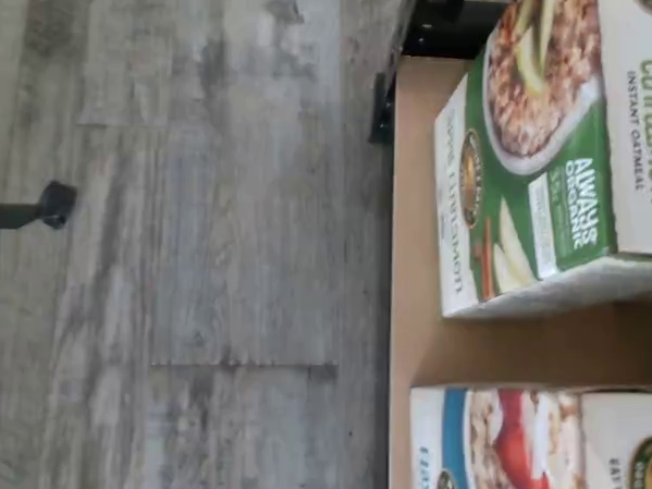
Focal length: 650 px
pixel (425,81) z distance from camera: 431 millimetres
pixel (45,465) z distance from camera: 444 millimetres
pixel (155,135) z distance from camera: 501 millimetres
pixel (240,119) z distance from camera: 507 millimetres
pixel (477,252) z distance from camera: 319 millimetres
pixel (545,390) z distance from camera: 210 millimetres
